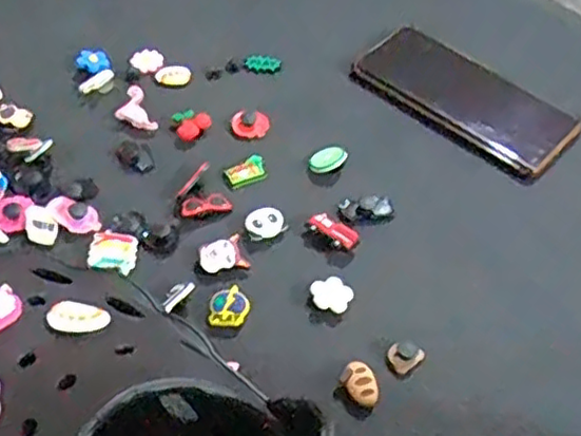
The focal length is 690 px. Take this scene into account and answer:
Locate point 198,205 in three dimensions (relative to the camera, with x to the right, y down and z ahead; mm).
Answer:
(-58, -8, 437)

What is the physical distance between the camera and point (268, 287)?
40.6cm

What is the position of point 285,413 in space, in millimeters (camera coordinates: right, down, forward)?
(-2, 75, 266)

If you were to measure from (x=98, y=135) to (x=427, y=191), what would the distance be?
0.751 feet

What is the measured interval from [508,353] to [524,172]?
5.28 inches

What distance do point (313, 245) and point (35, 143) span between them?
201 mm

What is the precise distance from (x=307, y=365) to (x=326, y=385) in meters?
0.015

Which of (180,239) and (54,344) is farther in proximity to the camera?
(180,239)

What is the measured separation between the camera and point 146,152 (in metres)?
0.471

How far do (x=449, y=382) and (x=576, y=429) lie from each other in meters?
0.069

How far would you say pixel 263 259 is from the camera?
0.419 m

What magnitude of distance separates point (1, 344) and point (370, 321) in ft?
0.660

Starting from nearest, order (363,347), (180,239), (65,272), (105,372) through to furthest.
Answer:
(105,372)
(65,272)
(363,347)
(180,239)

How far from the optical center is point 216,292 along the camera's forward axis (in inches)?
15.67

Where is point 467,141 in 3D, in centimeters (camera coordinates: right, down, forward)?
(12.4, -5.3, 48.8)

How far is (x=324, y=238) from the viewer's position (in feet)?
1.411

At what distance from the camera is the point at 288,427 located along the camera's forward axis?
264mm

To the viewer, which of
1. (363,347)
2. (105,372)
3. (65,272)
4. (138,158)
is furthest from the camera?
(138,158)

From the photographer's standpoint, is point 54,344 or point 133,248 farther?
point 133,248

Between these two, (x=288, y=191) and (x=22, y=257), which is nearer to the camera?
(x=22, y=257)

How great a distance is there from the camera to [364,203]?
17.52 inches

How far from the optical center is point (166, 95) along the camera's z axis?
1.671 ft

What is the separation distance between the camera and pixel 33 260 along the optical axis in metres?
0.342
